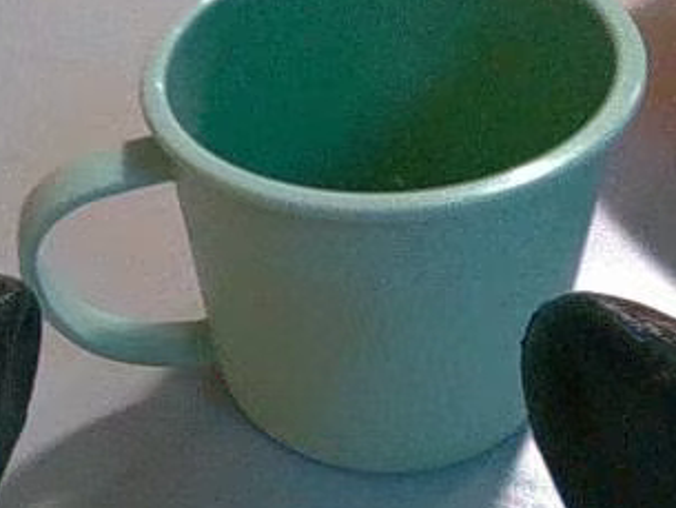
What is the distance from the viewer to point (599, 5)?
0.174 m

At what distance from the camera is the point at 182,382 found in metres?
0.222

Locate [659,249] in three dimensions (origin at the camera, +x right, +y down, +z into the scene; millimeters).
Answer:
(82, -1, 247)

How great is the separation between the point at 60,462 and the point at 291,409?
6.0 cm

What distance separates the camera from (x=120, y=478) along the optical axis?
206 mm

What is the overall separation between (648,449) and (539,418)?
21mm

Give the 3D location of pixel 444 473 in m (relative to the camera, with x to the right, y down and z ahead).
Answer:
(0.023, 0.048, 0.204)

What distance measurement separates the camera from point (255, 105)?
0.206 m

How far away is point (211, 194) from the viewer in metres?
0.155

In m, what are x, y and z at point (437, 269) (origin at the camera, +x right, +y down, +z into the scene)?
(0.016, 0.003, 0.153)

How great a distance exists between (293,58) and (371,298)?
0.072 meters

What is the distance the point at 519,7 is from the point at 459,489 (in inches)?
4.00

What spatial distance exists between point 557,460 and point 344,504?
0.106 meters

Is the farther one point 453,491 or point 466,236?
point 453,491

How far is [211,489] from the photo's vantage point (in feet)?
0.667

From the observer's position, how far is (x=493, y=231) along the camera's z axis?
0.151 metres

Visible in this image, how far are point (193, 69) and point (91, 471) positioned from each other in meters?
0.096

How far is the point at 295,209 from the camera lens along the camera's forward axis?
14.6 centimetres

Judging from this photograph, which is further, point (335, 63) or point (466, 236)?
point (335, 63)

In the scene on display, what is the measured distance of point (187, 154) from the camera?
155 millimetres
